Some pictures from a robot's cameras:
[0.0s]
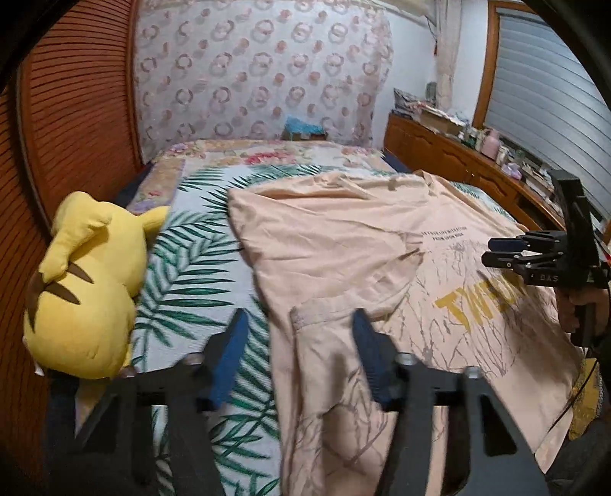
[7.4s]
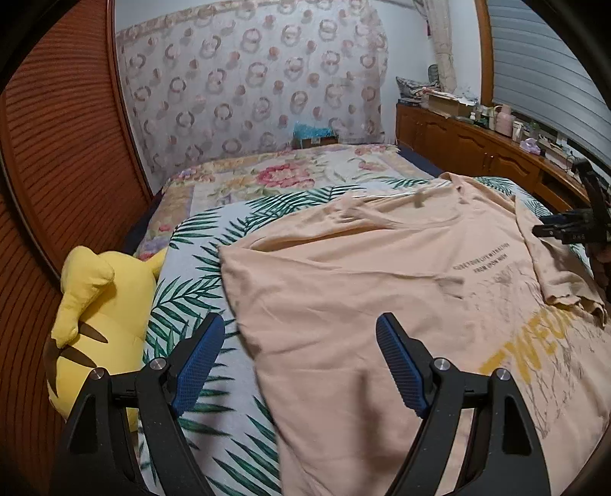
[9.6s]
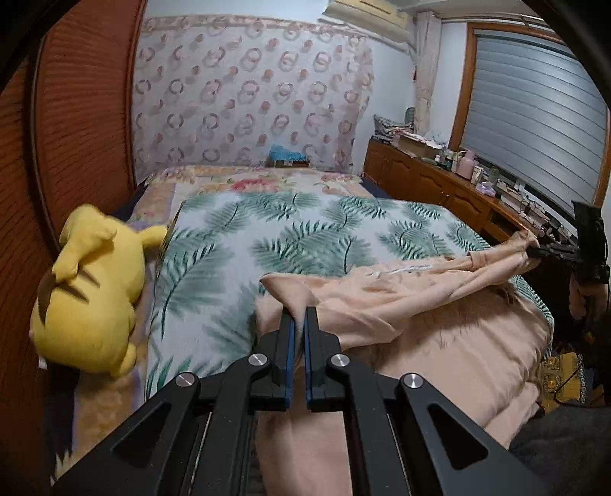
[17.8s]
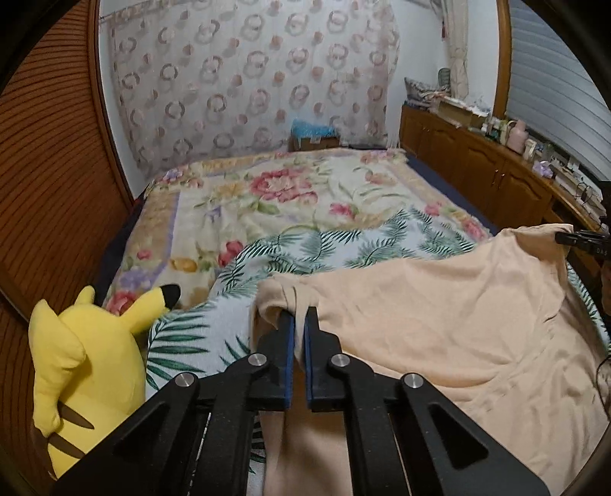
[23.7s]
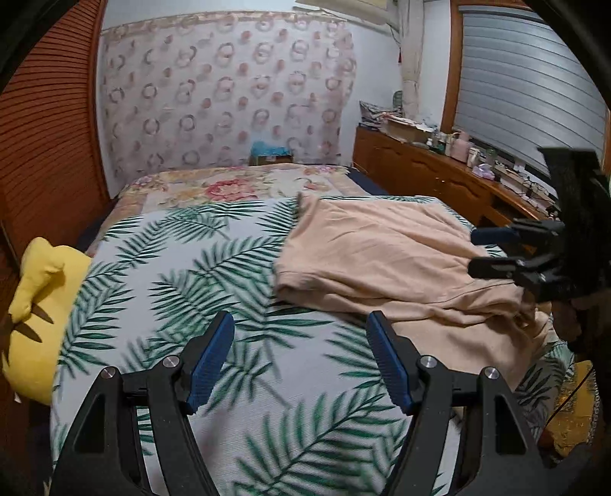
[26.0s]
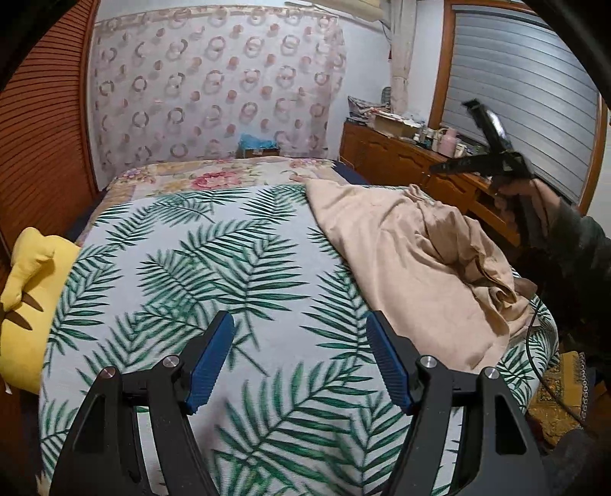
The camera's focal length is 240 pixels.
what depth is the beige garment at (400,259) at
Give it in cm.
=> 27.3 cm.
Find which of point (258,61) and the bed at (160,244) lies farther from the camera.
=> Point (258,61).
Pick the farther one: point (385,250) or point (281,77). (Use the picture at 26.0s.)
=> Point (281,77).
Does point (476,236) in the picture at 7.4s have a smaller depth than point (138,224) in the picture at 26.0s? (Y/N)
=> Y.
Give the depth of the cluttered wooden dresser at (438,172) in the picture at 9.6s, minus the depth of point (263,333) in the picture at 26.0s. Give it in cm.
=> 125.4 cm.
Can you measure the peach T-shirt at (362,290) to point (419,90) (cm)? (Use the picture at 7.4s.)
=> 207.9 cm.
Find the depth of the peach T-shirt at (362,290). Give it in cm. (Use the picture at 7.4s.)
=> 18.0 cm.
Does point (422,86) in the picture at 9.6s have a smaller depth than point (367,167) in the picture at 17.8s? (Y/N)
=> N.
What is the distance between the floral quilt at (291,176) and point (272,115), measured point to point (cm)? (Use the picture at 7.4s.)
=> 99.1 cm.
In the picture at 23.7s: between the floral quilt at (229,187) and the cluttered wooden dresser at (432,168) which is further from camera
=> The cluttered wooden dresser.
